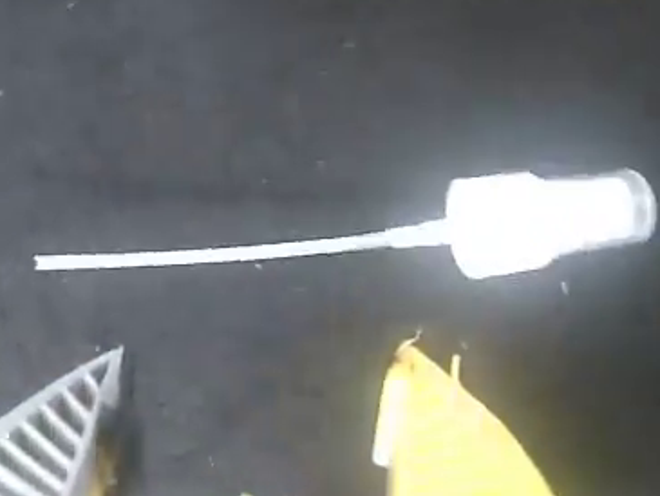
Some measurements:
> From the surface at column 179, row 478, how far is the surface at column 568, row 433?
roughly 11.0 cm
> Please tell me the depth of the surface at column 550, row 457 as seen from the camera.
roughly 24.2 cm
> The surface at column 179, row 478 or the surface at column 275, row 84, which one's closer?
the surface at column 275, row 84
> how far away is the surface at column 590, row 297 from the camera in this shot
roughly 22.5 cm
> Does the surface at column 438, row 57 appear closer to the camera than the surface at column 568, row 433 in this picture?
yes
